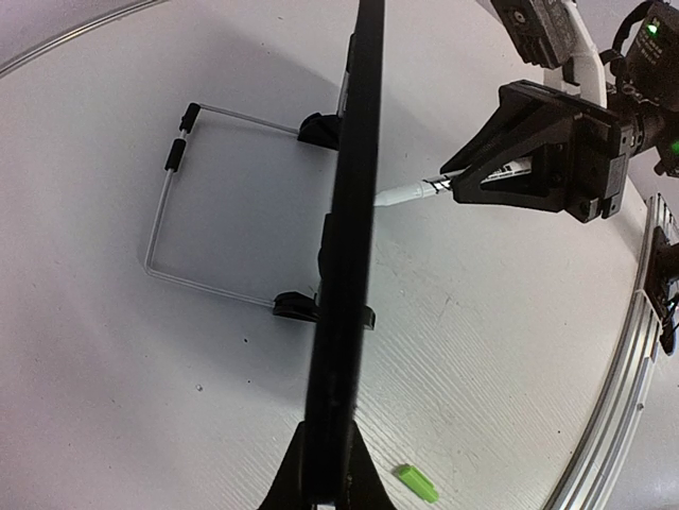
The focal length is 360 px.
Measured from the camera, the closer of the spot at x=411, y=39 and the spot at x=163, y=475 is the spot at x=163, y=475.
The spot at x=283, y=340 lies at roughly 9.9 inches from the camera.
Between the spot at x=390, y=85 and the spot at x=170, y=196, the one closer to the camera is the spot at x=170, y=196.
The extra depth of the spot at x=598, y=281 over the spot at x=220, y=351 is 6.3 inches.
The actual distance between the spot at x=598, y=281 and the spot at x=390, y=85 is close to 14.7 inches.
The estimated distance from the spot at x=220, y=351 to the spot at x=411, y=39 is 17.7 inches.
